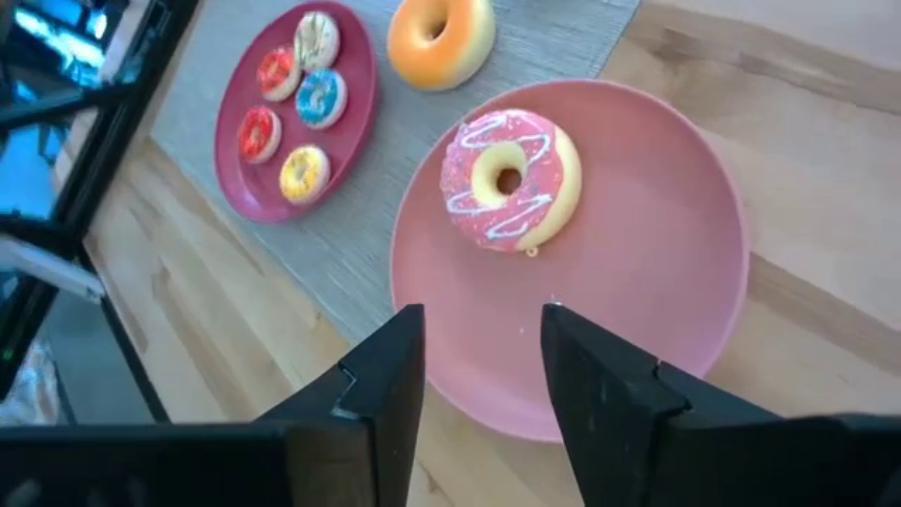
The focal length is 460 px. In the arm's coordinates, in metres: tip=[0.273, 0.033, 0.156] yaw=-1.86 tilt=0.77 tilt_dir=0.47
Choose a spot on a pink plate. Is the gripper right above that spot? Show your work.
Pink plate: pixel (660, 324)
Going straight down, the gripper lands at: (634, 330)
Offset right in the image ~ 0.014 m
Offset up in the image ~ 0.003 m
Image right, in the arm's axes = (cos(yaw), sin(yaw)) = (cos(-1.86), sin(-1.86)) = (-0.285, -0.958)
Image up, in the arm's axes = (-sin(yaw), cos(yaw)) = (0.958, -0.285)
Move = offset right * image right + offset up * image up = 0.014 * (-0.285, -0.958) + 0.003 * (0.958, -0.285) = (-0.001, -0.014) m
Goal = tip + move = (0.273, 0.033) + (-0.001, -0.014) = (0.272, 0.019) m
Distance to move = sqrt((-0.001)**2 + (-0.014)**2) = 0.014 m
Lined up (within 0.02 m)? 0.014 < 0.02, so yes
